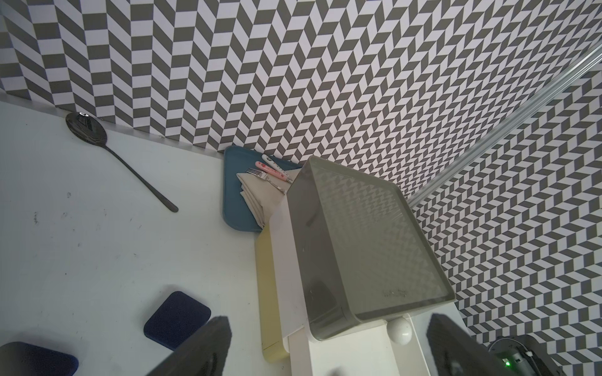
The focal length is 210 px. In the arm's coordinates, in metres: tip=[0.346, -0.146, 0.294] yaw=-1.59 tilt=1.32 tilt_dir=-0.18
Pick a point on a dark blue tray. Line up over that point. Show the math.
Dark blue tray: pixel (238, 202)
Spot straight below the gripper: below the image
Offset right in the image ≈ -0.033 m
Offset up in the image ≈ 0.271 m
Image right, in the arm's axes = (cos(yaw), sin(yaw)) = (cos(-1.59), sin(-1.59)) = (-0.019, -1.000)
Image up, in the arm's axes = (-sin(yaw), cos(yaw)) = (1.000, -0.019)
Move = offset right × image right + offset up × image up = -0.033 × (-0.019, -1.000) + 0.271 × (1.000, -0.019) = (0.272, 0.028) m
Goal = tip + move = (0.346, -0.146) + (0.272, 0.028) = (0.618, -0.118) m
Distance to move = √(0.272² + 0.028²) = 0.273 m
Lined up before moving (within 0.02 m)? 0.273 ≥ 0.02, so no
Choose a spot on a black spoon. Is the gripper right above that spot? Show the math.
Black spoon: pixel (120, 159)
Spot straight below the gripper: below the image
Offset right in the image ≈ -0.227 m
Offset up in the image ≈ 0.259 m
Image right, in the arm's axes = (cos(yaw), sin(yaw)) = (cos(-1.59), sin(-1.59)) = (-0.019, -1.000)
Image up, in the arm's axes = (-sin(yaw), cos(yaw)) = (1.000, -0.019)
Move = offset right × image right + offset up × image up = -0.227 × (-0.019, -1.000) + 0.259 × (1.000, -0.019) = (0.263, 0.222) m
Goal = tip + move = (0.346, -0.146) + (0.263, 0.222) = (0.609, 0.076) m
Distance to move = √(0.263² + 0.222²) = 0.344 m
Lined up (within 0.02 m)? 0.344 ≥ 0.02, so no
